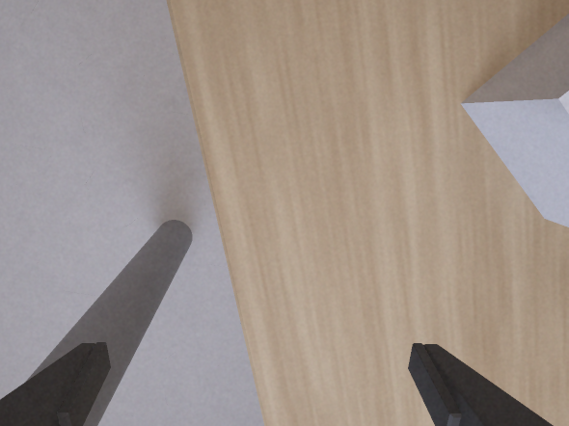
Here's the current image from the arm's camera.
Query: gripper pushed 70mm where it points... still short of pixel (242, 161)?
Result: Yes.
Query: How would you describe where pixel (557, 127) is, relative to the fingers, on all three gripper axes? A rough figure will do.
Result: Shift 105mm to the right, 44mm up and 64mm forward.
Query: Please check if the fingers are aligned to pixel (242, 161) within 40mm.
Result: Yes.
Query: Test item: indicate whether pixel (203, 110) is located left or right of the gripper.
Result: Pretty sure it's left.
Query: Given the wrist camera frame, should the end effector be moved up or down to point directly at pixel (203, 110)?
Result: I'd say up.
